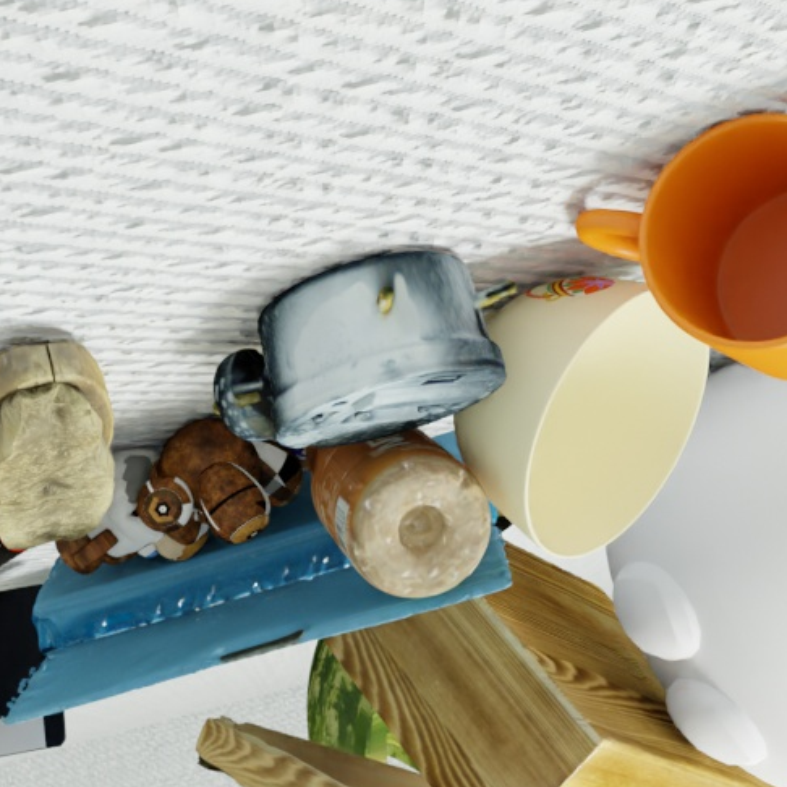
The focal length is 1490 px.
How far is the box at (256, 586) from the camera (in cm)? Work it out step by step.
Edges: (9, 702), (507, 567)
Actual size: about 24.2 cm
Size in pixels = sqrt((507 - 9)^2 + (702 - 567)^2) = 516 px
Depth = focal length * actual size / size in pixels = 1490 * 24.2 / 516 = 69.9 cm
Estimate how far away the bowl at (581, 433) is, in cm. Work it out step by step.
Edges: (581, 276), (581, 554)
Actual size: about 11.6 cm
Size in pixels = 554 - 276 = 278 px
Depth = focal length * actual size / size in pixels = 1490 * 11.6 / 278 = 62.2 cm
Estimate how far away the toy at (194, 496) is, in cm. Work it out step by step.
Edges: (56, 543), (302, 467)
Actual size: about 12.0 cm
Size in pixels = sqrt((302 - 56)^2 + (543 - 467)^2) = 257 px
Depth = focal length * actual size / size in pixels = 1490 * 12.0 / 257 = 69.6 cm
